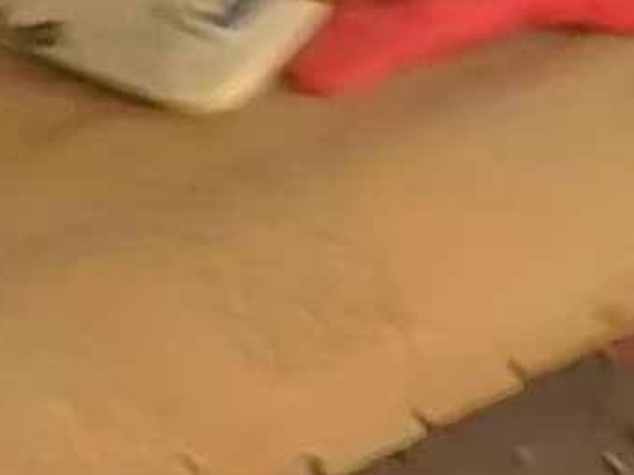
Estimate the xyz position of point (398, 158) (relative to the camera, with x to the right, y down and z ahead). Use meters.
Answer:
(0.071, -0.070, 1.239)

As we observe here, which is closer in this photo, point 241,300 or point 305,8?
point 241,300

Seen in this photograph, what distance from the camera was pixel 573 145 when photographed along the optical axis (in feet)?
4.146

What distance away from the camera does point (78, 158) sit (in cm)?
126.3

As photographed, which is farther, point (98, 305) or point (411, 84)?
point (411, 84)

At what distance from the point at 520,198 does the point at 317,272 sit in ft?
0.636

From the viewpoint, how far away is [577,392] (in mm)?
1264

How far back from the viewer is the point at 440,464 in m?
1.230

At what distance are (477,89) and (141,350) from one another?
38.3 centimetres

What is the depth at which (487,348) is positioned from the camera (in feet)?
4.029

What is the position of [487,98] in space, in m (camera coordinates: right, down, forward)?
(0.154, -0.126, 1.274)

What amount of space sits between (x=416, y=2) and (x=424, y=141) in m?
0.144

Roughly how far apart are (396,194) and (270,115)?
0.468 feet

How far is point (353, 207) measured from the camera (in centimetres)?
121.1

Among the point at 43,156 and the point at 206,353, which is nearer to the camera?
the point at 206,353

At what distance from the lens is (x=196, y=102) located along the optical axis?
1336 mm

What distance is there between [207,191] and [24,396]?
22.5cm

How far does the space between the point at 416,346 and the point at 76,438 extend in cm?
29.0

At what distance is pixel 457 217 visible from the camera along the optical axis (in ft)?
4.006

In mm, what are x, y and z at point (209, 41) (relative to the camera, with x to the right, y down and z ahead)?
(-100, -183, 1327)

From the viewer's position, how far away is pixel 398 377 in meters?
1.207
